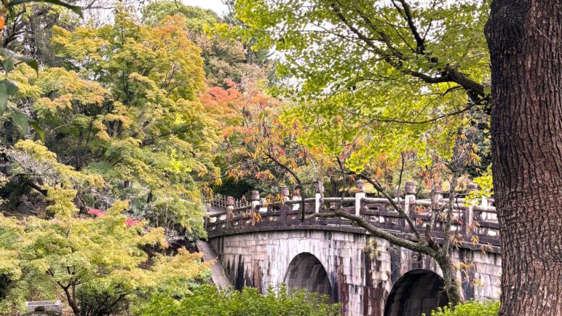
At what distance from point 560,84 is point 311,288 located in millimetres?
17046

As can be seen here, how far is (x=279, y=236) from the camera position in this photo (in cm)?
1920

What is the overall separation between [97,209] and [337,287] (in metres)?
7.24

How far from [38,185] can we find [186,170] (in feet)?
12.7

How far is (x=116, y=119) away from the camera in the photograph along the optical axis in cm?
1395

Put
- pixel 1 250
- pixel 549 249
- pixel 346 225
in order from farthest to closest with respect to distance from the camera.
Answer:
1. pixel 346 225
2. pixel 1 250
3. pixel 549 249

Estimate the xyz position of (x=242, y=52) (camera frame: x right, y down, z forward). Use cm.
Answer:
(-216, -603, 3062)

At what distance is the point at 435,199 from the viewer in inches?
336

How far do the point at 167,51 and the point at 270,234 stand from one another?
8072 mm

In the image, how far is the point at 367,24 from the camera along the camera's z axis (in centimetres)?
562

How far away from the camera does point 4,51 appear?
1.46 m

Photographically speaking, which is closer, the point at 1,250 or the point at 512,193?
the point at 512,193

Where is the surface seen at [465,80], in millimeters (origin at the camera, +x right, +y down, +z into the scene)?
(1752, -736, 5018)

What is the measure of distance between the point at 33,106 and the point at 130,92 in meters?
2.71

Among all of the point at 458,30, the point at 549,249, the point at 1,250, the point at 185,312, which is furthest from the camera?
the point at 1,250

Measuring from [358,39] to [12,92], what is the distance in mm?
4830

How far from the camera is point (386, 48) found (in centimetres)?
601

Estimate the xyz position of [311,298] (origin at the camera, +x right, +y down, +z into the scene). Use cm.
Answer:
(31, 138, 523)

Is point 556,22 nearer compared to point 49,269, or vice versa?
point 556,22

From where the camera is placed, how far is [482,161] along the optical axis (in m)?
17.7

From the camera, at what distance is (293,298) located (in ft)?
17.0

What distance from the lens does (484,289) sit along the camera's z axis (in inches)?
416

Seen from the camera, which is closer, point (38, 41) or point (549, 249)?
point (549, 249)
